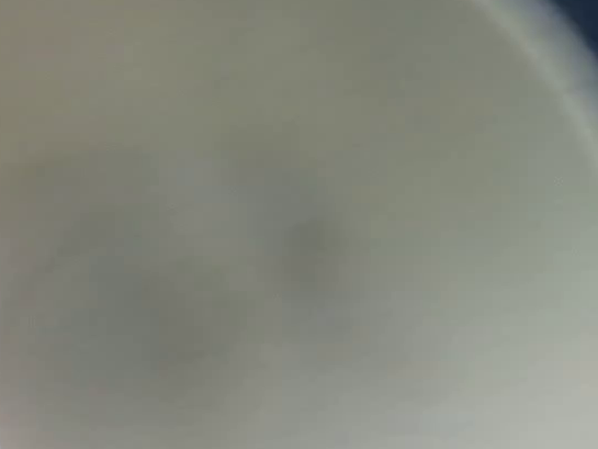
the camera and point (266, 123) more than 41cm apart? No
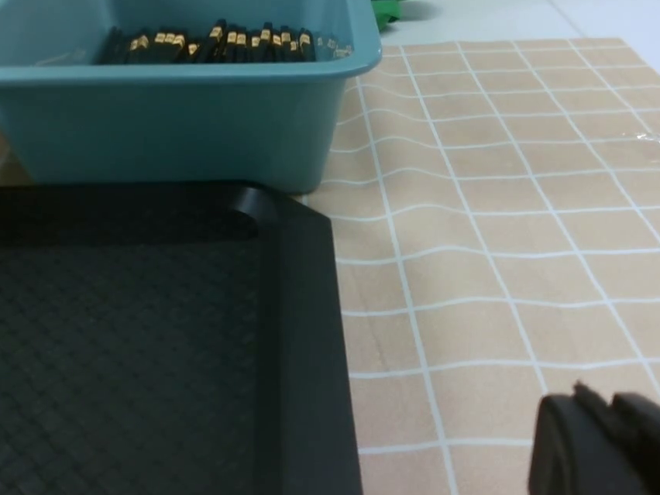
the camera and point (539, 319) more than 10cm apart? Yes
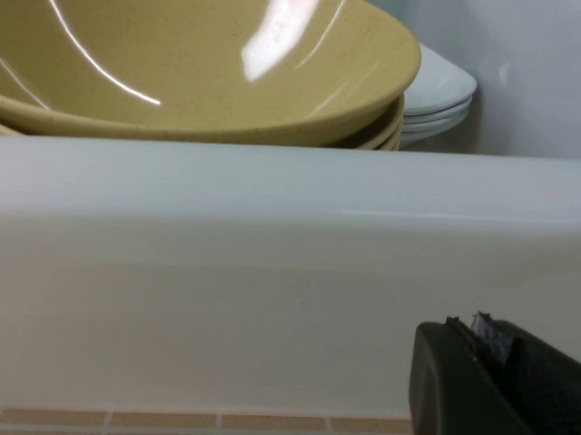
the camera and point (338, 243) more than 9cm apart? Yes
